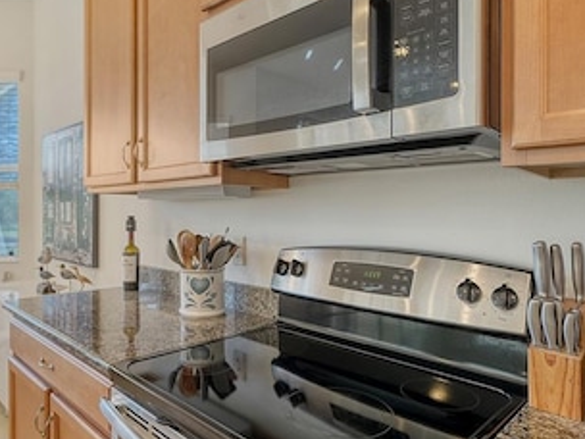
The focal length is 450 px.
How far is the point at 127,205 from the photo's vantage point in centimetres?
236

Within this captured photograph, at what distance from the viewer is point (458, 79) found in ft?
2.55

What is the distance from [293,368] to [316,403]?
19 cm

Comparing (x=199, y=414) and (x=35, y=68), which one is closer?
(x=199, y=414)

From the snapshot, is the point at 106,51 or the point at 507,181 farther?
the point at 106,51

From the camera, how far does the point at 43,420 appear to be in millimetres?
1457

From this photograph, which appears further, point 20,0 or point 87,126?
point 20,0

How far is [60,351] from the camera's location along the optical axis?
1.35 meters

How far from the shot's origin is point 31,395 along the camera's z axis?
156 cm

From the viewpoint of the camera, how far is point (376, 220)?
129cm

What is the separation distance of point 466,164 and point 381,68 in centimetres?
39

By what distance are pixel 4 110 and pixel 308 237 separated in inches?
134

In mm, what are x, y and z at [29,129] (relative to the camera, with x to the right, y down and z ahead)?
(-2163, -735, 3596)

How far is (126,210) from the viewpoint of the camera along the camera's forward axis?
93.6 inches

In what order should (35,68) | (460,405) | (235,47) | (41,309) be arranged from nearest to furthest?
(460,405), (235,47), (41,309), (35,68)

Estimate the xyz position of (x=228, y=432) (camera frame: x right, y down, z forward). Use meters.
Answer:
(-0.11, 0.37, 0.79)

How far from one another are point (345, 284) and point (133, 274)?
1.17 meters

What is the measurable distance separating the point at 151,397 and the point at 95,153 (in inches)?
49.6

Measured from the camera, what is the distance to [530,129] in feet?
2.44

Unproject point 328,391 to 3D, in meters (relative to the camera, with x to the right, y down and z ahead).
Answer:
(0.07, 0.37, 0.99)

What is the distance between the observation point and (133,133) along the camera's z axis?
64.2 inches

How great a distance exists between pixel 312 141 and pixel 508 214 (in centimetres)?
48

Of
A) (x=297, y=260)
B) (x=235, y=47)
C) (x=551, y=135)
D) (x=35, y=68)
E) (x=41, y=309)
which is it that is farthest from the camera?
(x=35, y=68)
